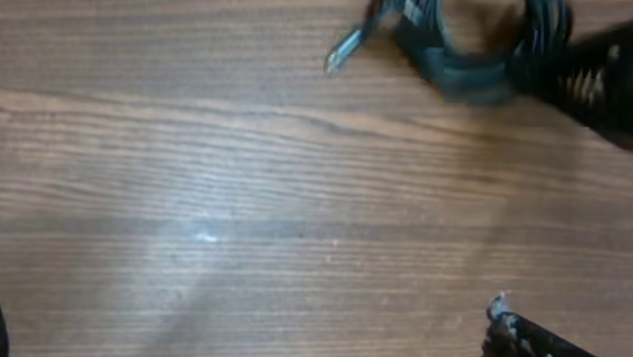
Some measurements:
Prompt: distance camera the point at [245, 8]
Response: Roughly 0.312 m from the viewpoint.

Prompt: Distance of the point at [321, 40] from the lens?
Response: It's about 0.328 m away.

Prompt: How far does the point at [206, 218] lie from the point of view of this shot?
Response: It's 0.283 m away.

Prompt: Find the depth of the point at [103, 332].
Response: Approximately 0.254 m.

